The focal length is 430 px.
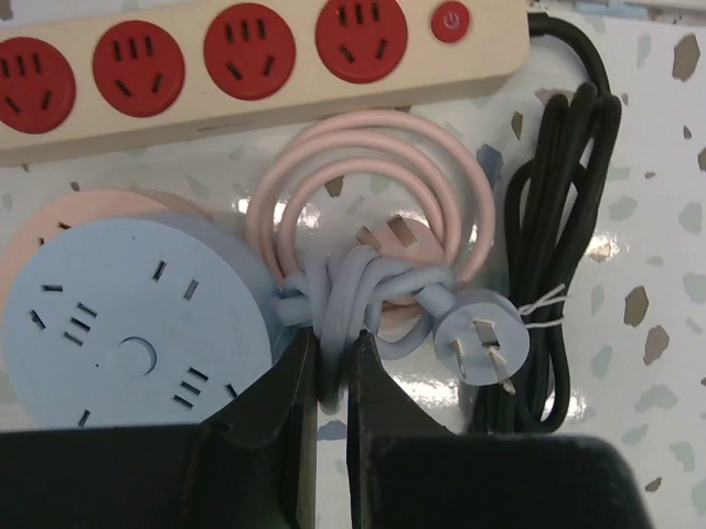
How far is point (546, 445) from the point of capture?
32mm

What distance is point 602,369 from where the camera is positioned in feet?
0.714

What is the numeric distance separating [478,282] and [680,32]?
14.6 cm

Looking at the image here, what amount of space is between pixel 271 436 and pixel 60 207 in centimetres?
16.5

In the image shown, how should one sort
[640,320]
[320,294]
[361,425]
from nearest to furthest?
1. [361,425]
2. [320,294]
3. [640,320]

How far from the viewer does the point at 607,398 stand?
0.722 feet

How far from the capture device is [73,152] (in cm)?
19.1

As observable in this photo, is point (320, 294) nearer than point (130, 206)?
Yes

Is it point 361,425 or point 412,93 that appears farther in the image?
point 412,93

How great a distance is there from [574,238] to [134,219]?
6.37 inches

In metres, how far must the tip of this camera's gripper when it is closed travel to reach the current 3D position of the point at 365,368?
0.044

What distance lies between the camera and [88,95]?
0.170 meters

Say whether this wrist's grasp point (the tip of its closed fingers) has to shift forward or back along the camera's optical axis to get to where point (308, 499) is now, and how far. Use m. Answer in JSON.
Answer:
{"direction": "back", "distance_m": 0.042}

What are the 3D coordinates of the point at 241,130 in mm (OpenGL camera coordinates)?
(-54, 63, -195)

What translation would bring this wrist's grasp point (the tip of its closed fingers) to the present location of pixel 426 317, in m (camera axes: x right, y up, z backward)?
(0.036, 0.003, -0.034)

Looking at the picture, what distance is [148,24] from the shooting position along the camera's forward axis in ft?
0.540

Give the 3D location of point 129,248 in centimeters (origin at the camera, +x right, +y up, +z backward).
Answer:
(-7.7, 0.7, -14.3)

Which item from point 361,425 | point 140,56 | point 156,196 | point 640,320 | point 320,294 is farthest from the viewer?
point 640,320

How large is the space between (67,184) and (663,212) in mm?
287

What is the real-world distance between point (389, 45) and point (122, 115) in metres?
0.110

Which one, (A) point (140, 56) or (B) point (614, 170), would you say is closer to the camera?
(A) point (140, 56)

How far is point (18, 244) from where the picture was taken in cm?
18.0

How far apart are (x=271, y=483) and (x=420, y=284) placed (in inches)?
4.12

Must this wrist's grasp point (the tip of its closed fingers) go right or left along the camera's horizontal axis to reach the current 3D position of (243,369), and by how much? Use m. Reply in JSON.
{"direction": "left", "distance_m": 0.032}

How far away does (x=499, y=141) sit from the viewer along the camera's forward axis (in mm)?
201

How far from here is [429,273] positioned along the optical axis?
161 mm

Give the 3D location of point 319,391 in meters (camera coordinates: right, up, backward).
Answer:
(-0.012, -0.037, -0.130)
